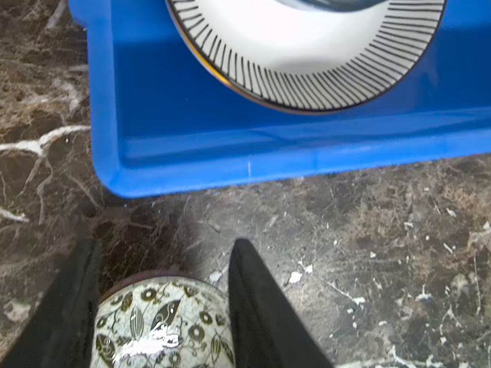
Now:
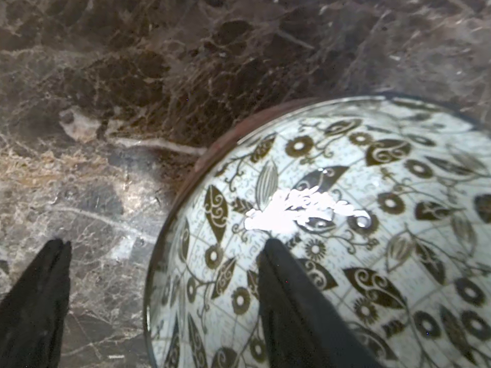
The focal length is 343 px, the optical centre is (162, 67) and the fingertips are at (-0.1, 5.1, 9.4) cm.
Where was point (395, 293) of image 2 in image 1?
out of view
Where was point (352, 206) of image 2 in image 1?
[189, 324]
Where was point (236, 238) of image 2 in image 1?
[123, 365]
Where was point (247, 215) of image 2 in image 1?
[129, 345]
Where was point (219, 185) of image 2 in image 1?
[105, 332]
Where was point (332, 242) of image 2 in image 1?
[183, 351]
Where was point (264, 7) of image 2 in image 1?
[119, 211]
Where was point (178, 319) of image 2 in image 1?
out of view
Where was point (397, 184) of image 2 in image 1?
[204, 305]
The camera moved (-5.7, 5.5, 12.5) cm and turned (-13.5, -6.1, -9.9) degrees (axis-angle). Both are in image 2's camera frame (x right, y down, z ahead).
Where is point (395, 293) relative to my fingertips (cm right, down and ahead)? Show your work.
Same point in image 1: out of view, so can't triangulate
Estimated depth ≈ 12.6 cm
Right of the camera ≈ 8.6 cm
Down from the camera ≈ 7.8 cm
Offset = (right, down, depth) - fingertips = (8.6, 7.8, 12.6) - (-0.1, 5.1, 9.4) = (8.7, 2.7, 3.2) cm
Is that point where the fingertips would close? no
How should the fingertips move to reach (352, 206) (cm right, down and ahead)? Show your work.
Same point in image 1: (189, 324)
Lens distortion: small
With the camera's turn undone = (189, 324) rotated by (13.5, 6.1, 9.9) degrees = (187, 220)
Disparity in x = 187 - 352 = -165 px
Pixels from centre = 187 - 162 = 25 px
Depth = (focal length · move right - pixels from centre · move ahead) / disparity = (343 · (-5.7) - 25 · 12.5) / (-165) = (-1955.1 - 312.5) / (-165) = -2267.6 / (-165) = 13.7 cm
Right of the camera ≈ 7.6 cm
Down from the camera ≈ 5.2 cm
Offset = (right, down, depth) - fingertips = (7.6, 5.2, 13.7) - (-0.1, 5.1, 9.4) = (7.7, 0.1, 4.3) cm
Is that point where the fingertips would close? no
